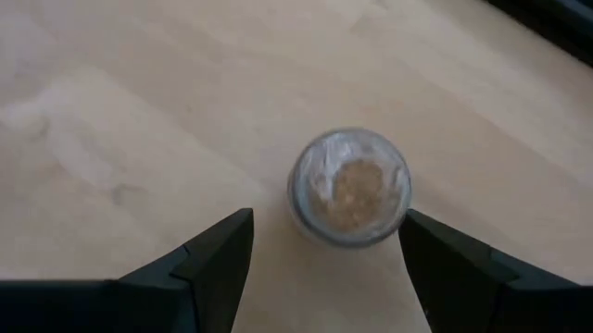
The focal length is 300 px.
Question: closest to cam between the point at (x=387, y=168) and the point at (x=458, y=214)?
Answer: The point at (x=387, y=168).

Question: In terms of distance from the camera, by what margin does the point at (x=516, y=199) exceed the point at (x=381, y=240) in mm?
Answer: About 59 millimetres.

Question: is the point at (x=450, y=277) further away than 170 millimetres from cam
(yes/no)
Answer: No.

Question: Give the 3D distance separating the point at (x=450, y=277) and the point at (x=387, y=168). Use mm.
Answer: About 35 millimetres.

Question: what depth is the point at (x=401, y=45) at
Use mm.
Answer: About 166 millimetres.

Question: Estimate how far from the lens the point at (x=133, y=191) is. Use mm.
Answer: About 142 millimetres.

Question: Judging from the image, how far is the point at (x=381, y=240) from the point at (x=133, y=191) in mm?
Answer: About 116 millimetres.

